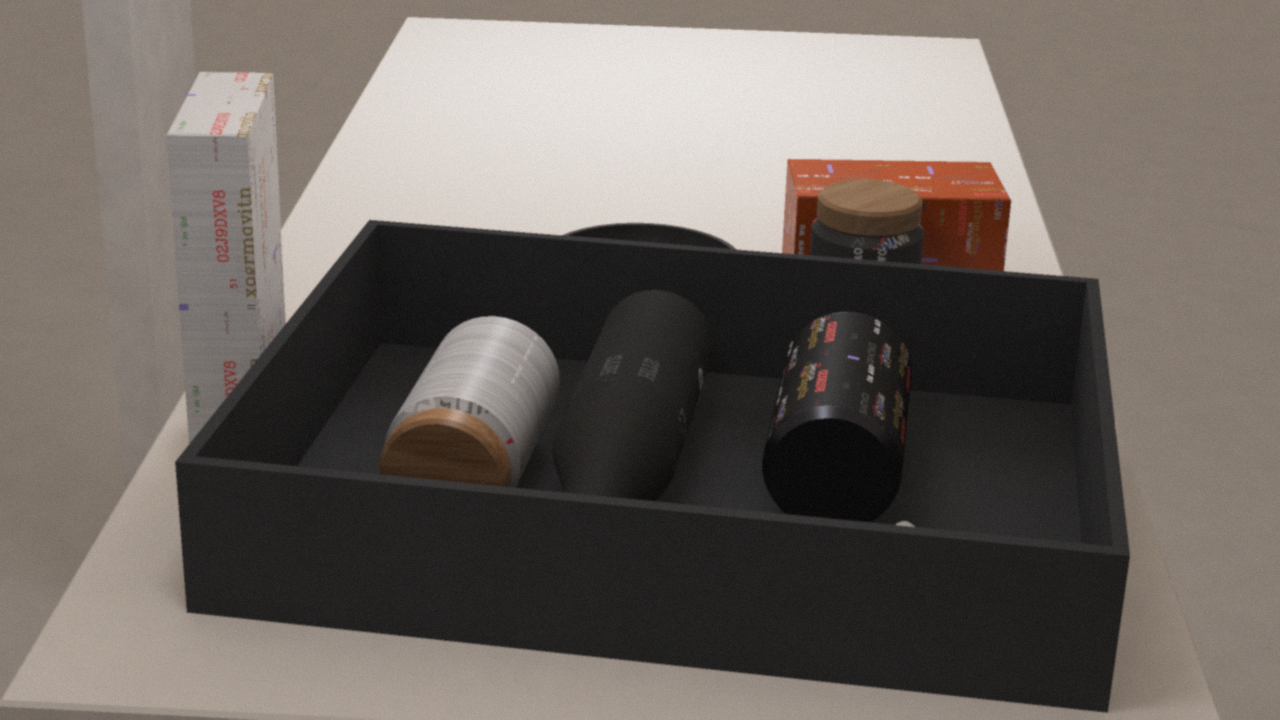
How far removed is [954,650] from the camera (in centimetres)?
85.6

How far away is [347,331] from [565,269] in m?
0.125

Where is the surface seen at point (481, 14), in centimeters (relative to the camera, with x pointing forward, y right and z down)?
(498.8, -38.4, -83.6)

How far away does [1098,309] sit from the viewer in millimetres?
1057

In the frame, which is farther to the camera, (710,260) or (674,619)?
(710,260)

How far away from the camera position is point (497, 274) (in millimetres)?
1143

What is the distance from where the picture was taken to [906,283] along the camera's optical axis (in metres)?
1.107

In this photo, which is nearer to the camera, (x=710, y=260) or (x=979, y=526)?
(x=979, y=526)

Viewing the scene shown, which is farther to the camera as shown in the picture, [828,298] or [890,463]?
[828,298]

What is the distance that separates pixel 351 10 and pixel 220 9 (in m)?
0.314

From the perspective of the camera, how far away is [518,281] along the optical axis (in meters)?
1.143

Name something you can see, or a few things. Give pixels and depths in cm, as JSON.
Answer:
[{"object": "can", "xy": [839, 420], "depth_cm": 95.7}, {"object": "jar", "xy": [475, 407], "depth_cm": 95.7}]

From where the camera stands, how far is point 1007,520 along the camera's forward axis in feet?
3.280

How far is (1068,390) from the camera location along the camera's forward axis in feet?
3.666

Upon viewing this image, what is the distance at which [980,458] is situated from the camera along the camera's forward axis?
1.059m

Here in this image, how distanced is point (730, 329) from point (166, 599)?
360 mm

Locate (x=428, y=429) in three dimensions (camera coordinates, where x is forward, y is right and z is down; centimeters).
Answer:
(94.4, -9.7, 3.2)

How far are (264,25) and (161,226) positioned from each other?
2.661 metres
